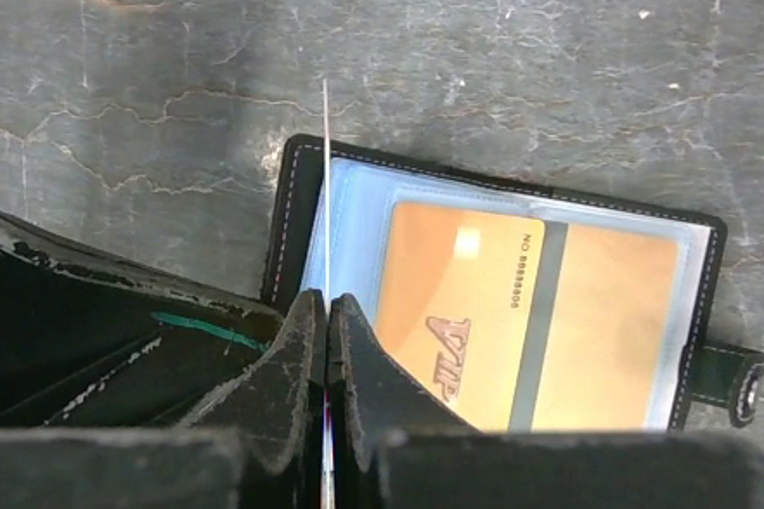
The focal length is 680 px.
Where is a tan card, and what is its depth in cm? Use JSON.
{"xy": [461, 267], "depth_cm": 20.8}
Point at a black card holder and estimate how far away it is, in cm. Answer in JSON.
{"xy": [718, 374], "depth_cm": 22.1}
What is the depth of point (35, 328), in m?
0.145
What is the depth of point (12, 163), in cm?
25.8
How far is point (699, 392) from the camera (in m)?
0.223
